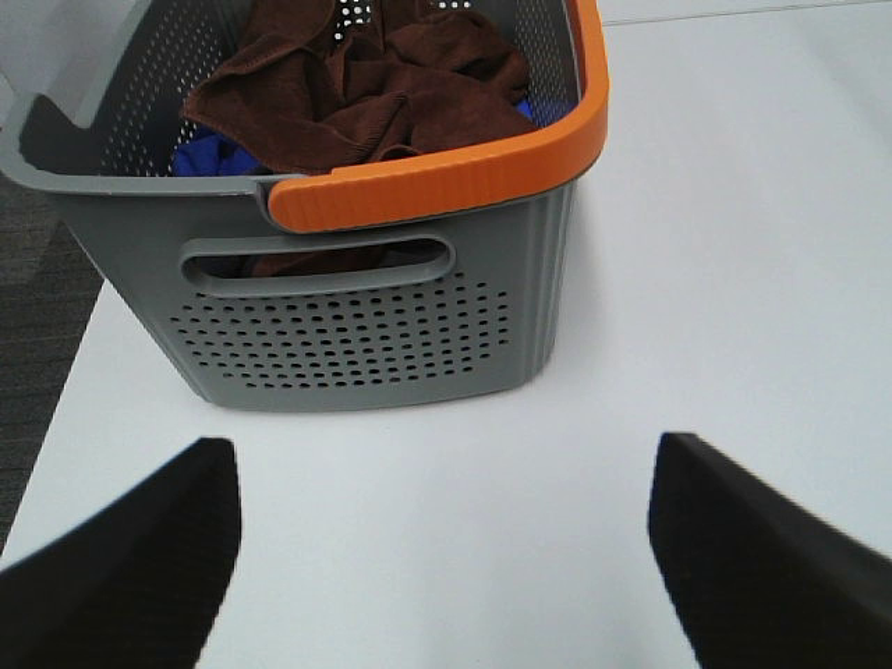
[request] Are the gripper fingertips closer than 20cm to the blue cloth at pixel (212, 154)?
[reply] no
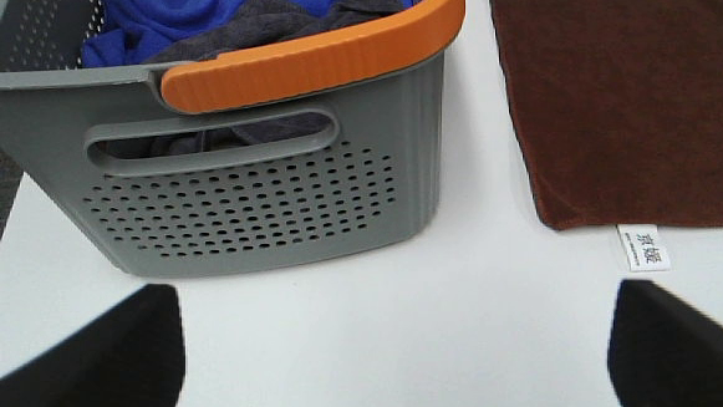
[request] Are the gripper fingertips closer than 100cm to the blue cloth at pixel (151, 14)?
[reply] yes
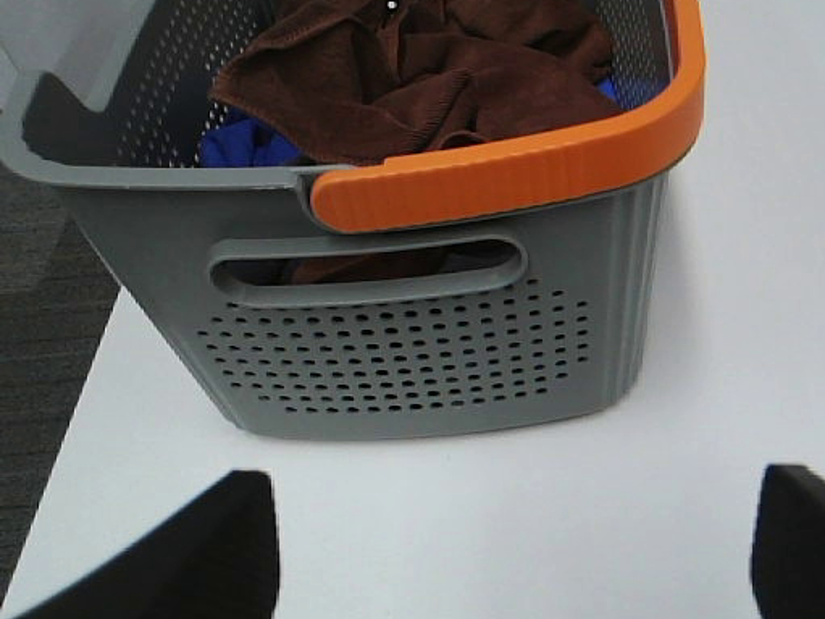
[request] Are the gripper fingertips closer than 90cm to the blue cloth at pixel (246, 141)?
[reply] yes
